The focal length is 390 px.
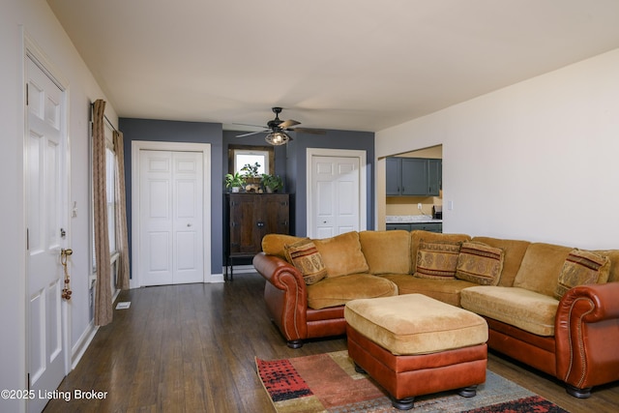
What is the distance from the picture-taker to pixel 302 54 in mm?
3266

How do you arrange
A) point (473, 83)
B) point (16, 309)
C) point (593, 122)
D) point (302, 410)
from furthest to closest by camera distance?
point (473, 83)
point (593, 122)
point (302, 410)
point (16, 309)

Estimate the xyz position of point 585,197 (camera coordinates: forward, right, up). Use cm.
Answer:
(341, 244, 8)

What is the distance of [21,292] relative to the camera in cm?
191

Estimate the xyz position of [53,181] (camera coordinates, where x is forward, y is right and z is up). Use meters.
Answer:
(2.61, -1.73, 0.17)

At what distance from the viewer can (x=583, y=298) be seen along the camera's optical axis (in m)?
2.42

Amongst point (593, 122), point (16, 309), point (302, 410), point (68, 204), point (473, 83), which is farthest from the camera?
point (473, 83)

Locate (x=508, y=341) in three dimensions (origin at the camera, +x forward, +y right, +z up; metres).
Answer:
(2.95, 1.52, -1.04)

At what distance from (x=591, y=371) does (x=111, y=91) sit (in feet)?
16.4

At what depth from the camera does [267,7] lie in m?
2.46

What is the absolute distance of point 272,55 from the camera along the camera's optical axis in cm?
329

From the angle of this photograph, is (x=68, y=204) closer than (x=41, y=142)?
No

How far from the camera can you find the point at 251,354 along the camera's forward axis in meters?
3.19

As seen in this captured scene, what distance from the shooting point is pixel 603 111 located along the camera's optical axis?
3.28 meters

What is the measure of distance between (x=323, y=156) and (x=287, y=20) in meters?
4.06

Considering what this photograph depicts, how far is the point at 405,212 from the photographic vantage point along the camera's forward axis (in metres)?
7.80

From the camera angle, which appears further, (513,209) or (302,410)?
(513,209)

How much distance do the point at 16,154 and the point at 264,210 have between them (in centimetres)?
455

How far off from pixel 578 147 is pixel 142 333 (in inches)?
173

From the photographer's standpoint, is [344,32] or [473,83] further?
[473,83]

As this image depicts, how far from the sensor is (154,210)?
5852 millimetres

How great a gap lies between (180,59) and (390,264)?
2.95 meters

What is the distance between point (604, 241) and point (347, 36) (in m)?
2.75
